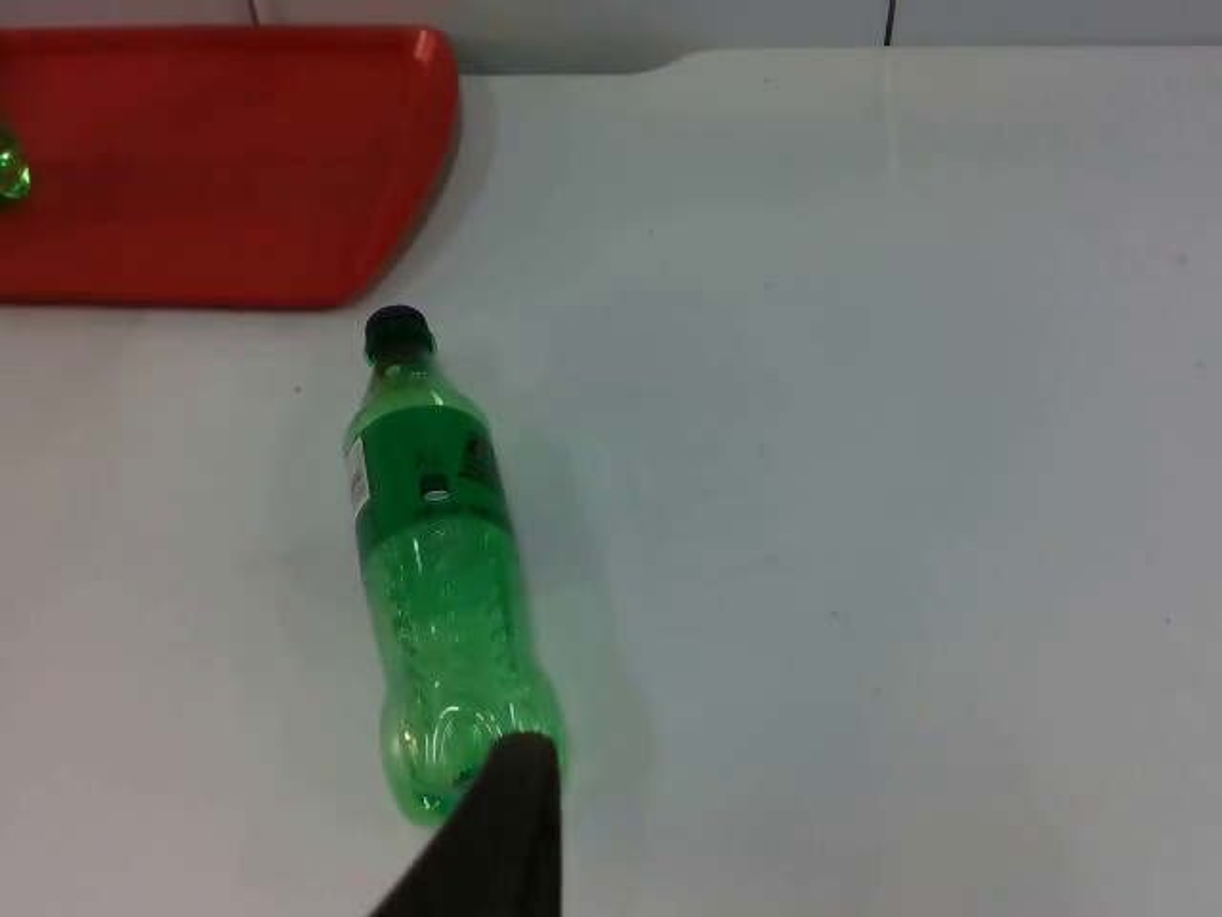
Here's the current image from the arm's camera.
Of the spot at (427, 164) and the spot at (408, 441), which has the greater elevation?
The spot at (408, 441)
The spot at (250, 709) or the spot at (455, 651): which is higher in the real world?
The spot at (455, 651)
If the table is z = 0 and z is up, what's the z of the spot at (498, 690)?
2.6 inches
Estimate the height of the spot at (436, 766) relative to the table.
2.6 inches
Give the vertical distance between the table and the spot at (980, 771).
0.0 inches
